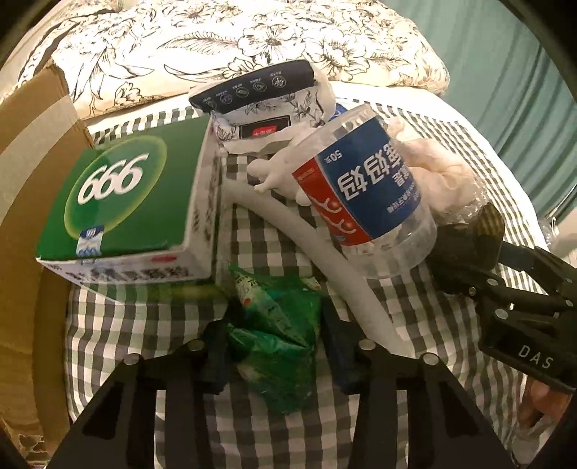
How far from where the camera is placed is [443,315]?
0.123 meters

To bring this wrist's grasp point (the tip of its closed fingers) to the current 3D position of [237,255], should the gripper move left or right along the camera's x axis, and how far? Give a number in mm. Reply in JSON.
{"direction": "left", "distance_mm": 27}

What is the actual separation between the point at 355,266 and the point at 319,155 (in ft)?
0.210

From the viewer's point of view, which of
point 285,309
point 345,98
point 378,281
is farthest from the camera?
point 345,98

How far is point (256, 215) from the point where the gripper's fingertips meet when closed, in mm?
67

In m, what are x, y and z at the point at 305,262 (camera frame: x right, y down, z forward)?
(0.016, 0.009, 0.143)

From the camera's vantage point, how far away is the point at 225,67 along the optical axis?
9.48 inches

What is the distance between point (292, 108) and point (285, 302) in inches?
5.65

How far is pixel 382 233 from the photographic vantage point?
10.0 cm

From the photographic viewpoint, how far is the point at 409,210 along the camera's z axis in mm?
96

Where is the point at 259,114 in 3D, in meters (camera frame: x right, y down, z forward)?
(-0.017, -0.111, 0.162)

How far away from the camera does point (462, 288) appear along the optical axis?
0.104 m

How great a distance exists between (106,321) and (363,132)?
0.619ft

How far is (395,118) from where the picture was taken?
0.135 m

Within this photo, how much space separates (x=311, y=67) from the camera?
0.374 ft

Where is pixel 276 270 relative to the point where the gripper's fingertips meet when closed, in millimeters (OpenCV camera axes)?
(-2, -20, 8)

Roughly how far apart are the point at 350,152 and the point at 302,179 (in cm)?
2.8

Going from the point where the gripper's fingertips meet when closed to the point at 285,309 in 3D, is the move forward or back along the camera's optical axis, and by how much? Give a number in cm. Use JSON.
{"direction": "back", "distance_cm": 3.8}

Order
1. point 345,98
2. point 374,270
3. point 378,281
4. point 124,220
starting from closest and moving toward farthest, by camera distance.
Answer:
1. point 124,220
2. point 374,270
3. point 378,281
4. point 345,98

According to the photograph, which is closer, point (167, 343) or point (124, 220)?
point (124, 220)

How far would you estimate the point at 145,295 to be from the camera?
103 millimetres

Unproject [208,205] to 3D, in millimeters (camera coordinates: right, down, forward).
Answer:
(-29, -17, 87)

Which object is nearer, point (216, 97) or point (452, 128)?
point (216, 97)

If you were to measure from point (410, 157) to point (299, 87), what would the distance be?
9.3 cm

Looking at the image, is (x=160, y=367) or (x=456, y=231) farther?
(x=456, y=231)

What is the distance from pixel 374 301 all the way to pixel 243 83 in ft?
0.565

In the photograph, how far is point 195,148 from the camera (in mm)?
80
